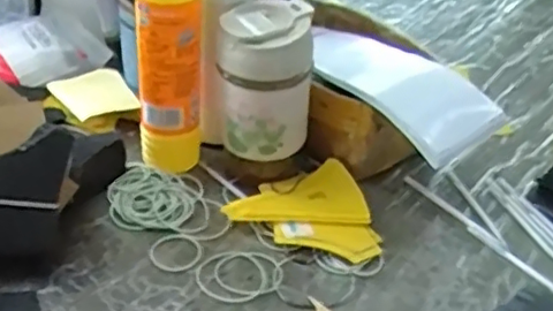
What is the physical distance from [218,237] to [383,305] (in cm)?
14.8

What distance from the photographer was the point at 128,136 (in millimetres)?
702

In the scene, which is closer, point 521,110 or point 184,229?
point 184,229

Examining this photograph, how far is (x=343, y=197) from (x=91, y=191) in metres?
0.224

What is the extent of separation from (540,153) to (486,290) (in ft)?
0.689

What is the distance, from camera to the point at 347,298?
0.551 m

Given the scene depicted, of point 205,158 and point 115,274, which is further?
point 205,158

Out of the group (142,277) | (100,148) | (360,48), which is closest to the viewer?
(142,277)

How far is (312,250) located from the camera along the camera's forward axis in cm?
58.7

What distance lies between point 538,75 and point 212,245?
1.535 ft

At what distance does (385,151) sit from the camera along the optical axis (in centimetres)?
65.6

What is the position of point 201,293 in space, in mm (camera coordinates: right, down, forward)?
(-58, 107, 541)

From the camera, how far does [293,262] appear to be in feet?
1.882

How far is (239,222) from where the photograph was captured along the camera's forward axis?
594 mm

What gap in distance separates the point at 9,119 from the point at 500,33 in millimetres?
610

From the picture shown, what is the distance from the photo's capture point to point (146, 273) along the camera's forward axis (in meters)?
0.553

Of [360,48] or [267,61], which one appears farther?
[360,48]

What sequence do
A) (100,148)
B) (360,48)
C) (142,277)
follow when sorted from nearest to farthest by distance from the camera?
(142,277) → (100,148) → (360,48)

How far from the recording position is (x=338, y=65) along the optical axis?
2.389ft

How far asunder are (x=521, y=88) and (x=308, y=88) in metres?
0.327

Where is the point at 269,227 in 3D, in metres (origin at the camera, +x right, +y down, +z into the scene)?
(-0.006, 0.061, 0.597)

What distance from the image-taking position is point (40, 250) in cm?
54.7

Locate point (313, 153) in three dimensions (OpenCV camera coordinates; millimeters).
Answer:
(36, -2, 671)
